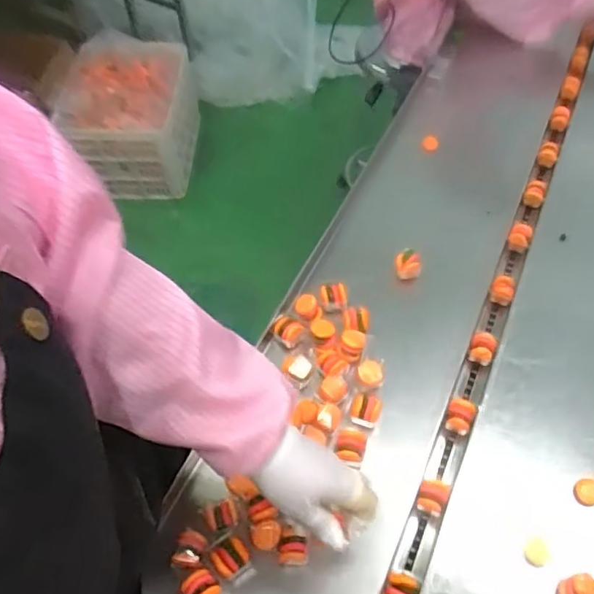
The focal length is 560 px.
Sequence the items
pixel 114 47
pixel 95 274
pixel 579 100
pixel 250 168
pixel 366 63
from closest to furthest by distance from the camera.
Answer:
pixel 95 274
pixel 579 100
pixel 366 63
pixel 114 47
pixel 250 168

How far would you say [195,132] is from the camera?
7.028 feet

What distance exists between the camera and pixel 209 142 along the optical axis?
229.9 cm

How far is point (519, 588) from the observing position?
49.0 centimetres

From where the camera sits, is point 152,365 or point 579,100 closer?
point 152,365

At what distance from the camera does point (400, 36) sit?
1246 mm

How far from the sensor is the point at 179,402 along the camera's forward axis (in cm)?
41.1

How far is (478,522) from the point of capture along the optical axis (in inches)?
21.23

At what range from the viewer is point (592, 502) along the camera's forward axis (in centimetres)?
53.3

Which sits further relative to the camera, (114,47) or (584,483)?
(114,47)

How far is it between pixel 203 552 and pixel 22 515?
1.028 feet

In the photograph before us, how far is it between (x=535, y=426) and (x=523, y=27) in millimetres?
787

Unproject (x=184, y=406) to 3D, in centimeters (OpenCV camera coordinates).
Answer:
(-8.0, 8.2, 41.1)

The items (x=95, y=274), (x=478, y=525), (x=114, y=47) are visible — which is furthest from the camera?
(x=114, y=47)

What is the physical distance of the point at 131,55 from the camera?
1.94 metres

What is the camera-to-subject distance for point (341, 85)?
210.3 cm

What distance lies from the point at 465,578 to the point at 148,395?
0.35 meters

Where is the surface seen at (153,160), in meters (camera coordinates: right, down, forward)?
(-0.436, -0.414, 1.866)

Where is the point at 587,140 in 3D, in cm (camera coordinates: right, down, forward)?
(51.0, -27.2, 96.2)

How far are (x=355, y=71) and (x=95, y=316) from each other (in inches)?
76.78

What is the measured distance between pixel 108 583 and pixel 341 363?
376 mm

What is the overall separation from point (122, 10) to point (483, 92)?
2.06 m

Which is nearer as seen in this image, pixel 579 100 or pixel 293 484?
pixel 293 484
